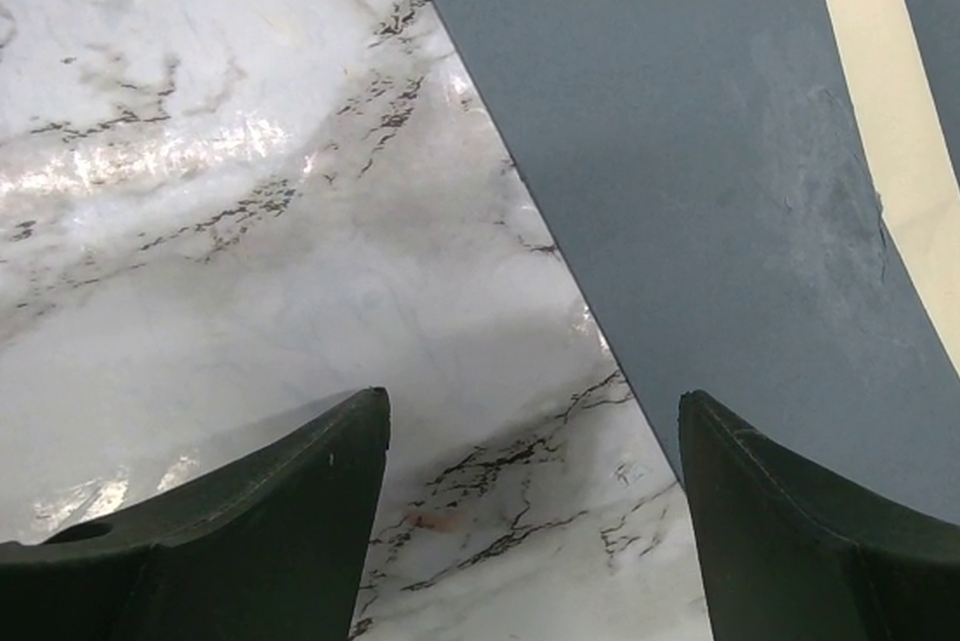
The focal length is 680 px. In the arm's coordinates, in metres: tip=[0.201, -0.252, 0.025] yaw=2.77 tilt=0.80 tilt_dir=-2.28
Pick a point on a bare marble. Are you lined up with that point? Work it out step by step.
Bare marble: pixel (268, 214)
Where the gripper would land if lowered vertically: (515, 394)
Offset right in the image ≈ -0.052 m
Offset up in the image ≈ 0.042 m
Image right, in the arm's axes = (cos(yaw), sin(yaw)) = (cos(2.77), sin(2.77)) = (-0.932, 0.363)
Image up, in the arm's axes = (-sin(yaw), cos(yaw)) = (-0.363, -0.932)
Move = offset right * image right + offset up * image up = -0.052 * (-0.932, 0.363) + 0.042 * (-0.363, -0.932) = (0.033, -0.058) m
Target = tip + move = (0.201, -0.252) + (0.033, -0.058) = (0.234, -0.310) m
Length of the move = sqrt(0.033^2 + (-0.058)^2) = 0.067 m
Lined up (within 0.02 m)? 0.067 >= 0.02, so no
